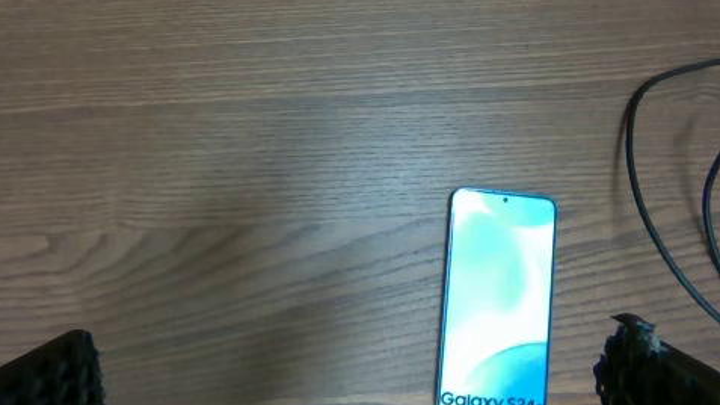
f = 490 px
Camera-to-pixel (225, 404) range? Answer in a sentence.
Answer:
Looking through the camera, pixel (225, 404) is about 33.5 cm away.
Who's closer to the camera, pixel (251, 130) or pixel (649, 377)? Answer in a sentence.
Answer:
Of the two, pixel (251, 130) and pixel (649, 377), the one nearest the camera is pixel (649, 377).
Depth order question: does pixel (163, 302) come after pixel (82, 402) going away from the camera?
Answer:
Yep
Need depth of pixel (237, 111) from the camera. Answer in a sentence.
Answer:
Seen from the camera, pixel (237, 111) lies at a depth of 34.9 cm.
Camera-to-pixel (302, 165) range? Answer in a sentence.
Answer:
Judging by eye, pixel (302, 165) is 35.1 cm from the camera.
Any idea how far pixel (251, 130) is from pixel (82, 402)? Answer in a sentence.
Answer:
Between pixel (251, 130) and pixel (82, 402), the distance is 28.0 cm.
